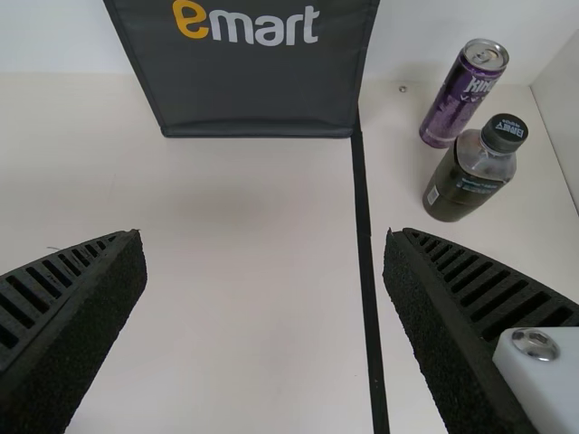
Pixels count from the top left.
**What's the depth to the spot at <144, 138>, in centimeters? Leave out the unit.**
54.3

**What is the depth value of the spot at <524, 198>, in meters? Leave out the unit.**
0.512

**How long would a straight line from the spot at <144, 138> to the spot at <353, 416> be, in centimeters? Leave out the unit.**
47.4

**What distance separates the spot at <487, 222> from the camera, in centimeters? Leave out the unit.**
49.3

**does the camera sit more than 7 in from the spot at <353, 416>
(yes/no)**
Yes.

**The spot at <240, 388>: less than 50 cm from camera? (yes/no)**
Yes.

